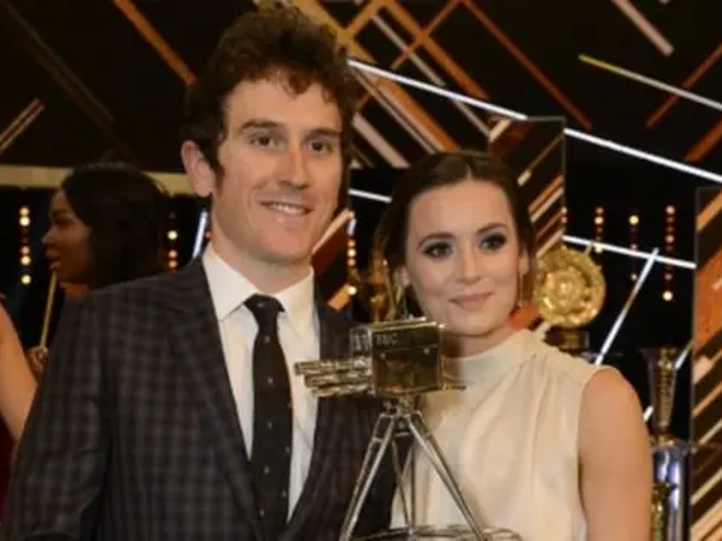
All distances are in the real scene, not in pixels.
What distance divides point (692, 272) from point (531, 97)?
77cm

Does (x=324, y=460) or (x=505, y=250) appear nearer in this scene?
(x=324, y=460)

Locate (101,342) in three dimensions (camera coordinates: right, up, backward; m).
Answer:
(-0.24, -0.07, -1.42)

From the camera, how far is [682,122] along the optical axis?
4812 millimetres

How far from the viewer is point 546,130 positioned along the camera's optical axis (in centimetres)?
435

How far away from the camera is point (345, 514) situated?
1409mm

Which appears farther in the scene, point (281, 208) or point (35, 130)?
point (35, 130)

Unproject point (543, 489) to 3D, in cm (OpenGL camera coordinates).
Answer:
(21, -25, -173)

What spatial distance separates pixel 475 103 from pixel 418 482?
3219 millimetres

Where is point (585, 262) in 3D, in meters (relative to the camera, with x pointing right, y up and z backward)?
(0.61, 0.02, -4.20)

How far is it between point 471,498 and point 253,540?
0.40 meters

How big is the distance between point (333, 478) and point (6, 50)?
338cm

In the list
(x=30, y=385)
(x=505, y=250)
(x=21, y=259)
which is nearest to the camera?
(x=505, y=250)

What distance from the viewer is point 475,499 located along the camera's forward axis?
1.74 metres

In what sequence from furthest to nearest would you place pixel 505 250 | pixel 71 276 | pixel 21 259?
pixel 21 259, pixel 71 276, pixel 505 250

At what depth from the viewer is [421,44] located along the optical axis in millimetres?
4834

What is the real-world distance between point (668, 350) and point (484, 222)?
7.78ft

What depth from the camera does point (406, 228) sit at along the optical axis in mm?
1805

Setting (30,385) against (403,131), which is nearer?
(30,385)

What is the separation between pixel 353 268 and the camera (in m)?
4.68

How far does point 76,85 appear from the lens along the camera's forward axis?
4612 millimetres

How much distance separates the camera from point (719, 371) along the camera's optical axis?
4343mm

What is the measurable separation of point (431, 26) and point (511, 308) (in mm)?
3146
